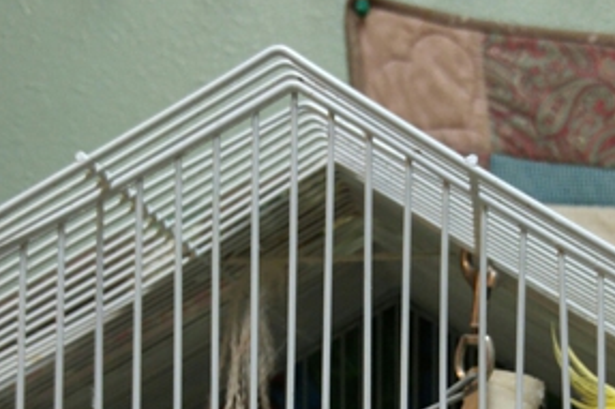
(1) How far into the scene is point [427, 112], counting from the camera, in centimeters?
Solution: 73.7 centimeters
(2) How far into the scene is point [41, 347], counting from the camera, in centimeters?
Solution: 55.0 centimeters
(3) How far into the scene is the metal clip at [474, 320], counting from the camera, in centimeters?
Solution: 53.2 centimeters
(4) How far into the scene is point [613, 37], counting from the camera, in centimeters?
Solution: 74.8 centimeters
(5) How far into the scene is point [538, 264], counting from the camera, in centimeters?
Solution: 54.9 centimeters
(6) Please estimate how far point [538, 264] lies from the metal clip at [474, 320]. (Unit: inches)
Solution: 1.5 inches
